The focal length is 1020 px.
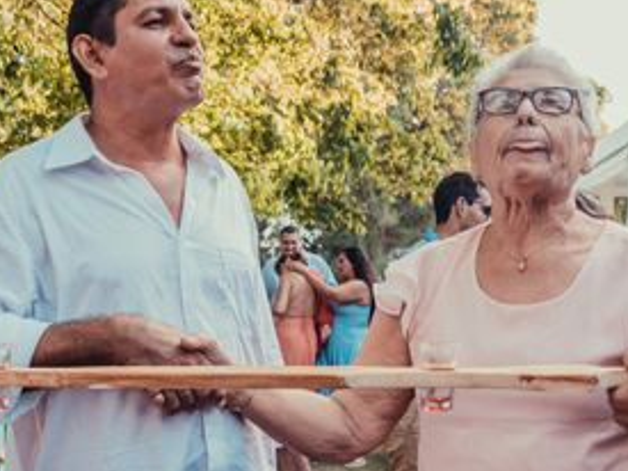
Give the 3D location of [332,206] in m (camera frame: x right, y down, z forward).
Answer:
(0.45, -0.70, 26.36)

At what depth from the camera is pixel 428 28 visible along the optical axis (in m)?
11.9

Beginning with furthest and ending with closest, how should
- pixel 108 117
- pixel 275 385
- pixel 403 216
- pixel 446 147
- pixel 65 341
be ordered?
pixel 403 216 → pixel 446 147 → pixel 108 117 → pixel 65 341 → pixel 275 385

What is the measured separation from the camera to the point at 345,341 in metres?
11.6

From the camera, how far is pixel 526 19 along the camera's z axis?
523 inches

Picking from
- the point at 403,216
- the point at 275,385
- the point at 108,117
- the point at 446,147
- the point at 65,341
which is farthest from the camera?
the point at 403,216

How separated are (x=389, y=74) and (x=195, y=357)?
11.4m

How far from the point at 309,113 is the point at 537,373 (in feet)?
43.2

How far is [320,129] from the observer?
603 inches

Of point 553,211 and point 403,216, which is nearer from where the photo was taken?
point 553,211

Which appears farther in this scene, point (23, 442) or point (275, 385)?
point (23, 442)

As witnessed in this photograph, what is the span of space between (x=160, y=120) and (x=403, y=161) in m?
16.1

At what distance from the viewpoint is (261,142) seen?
51.6 feet

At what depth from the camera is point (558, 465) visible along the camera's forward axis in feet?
7.09

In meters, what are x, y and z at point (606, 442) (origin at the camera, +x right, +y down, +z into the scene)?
(0.62, 0.44, 2.17)

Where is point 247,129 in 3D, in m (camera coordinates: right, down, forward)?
(-0.98, -1.53, 15.13)

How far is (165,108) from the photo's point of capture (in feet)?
8.07

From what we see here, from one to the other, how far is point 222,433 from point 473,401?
573 mm

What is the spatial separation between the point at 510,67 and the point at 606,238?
1.55 ft

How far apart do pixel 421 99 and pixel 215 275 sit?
14981 mm

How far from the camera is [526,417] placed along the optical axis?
2216mm

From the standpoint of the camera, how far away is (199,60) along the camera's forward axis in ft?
8.21

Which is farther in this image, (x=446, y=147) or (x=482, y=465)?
(x=446, y=147)
